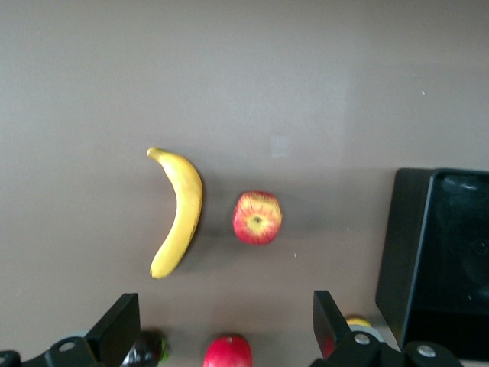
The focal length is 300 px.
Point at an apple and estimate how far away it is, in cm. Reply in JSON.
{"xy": [257, 217], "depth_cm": 38.8}
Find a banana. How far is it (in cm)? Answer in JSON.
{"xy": [184, 177], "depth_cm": 40.8}
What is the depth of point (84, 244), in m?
0.455
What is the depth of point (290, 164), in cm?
43.4
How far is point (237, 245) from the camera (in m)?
0.455
